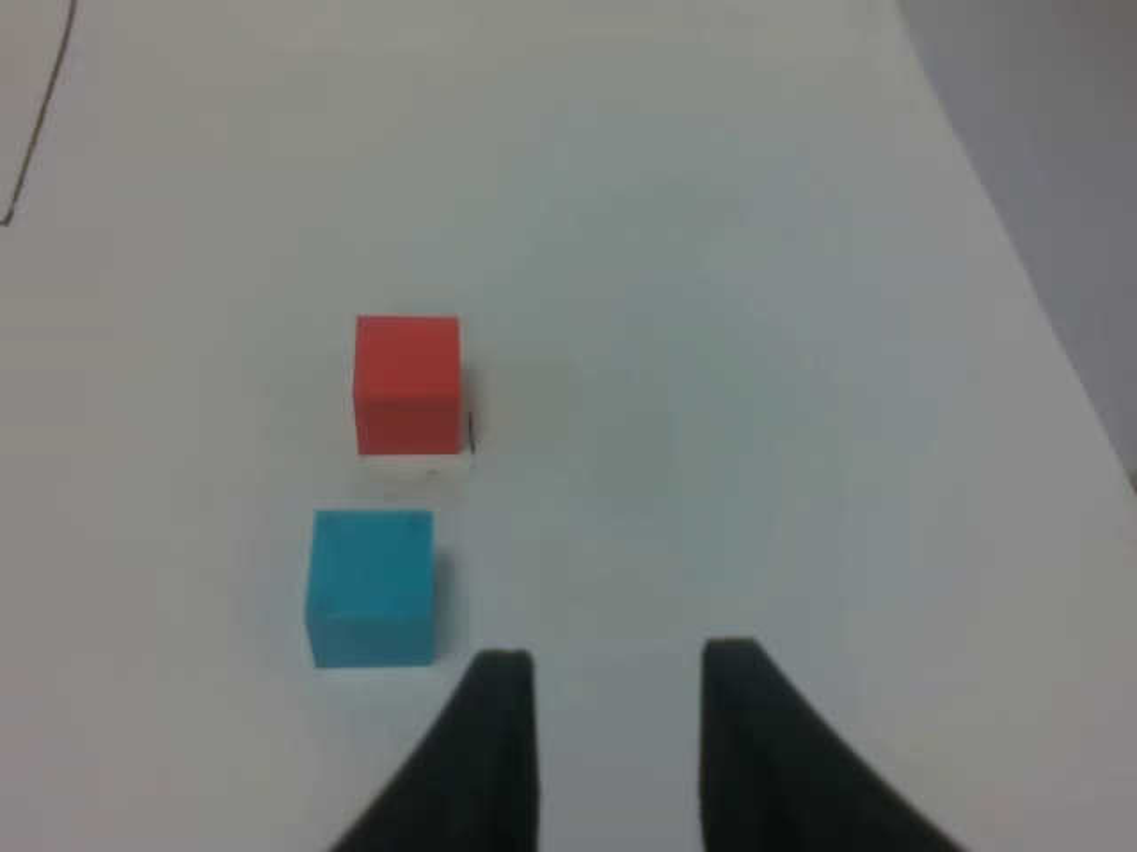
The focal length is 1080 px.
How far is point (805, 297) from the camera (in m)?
0.52
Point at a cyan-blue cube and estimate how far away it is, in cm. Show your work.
Pixel: (368, 607)
Opposite edges: (369, 512), (369, 666)
Size in pixels = 666 - 512 = 154 px
Physical size ~ 5.3 cm
Depth = focal length * physical size / size in pixels = 1080 * 5.3 / 154 = 37.2 cm
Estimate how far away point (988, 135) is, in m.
0.59
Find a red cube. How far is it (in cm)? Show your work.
Pixel: (409, 355)
Opposite edges: (407, 316), (407, 453)
Size in pixels = 453 - 316 = 137 px
Physical size ~ 5.4 cm
Depth = focal length * physical size / size in pixels = 1080 * 5.4 / 137 = 42.6 cm
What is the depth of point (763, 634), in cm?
40.3
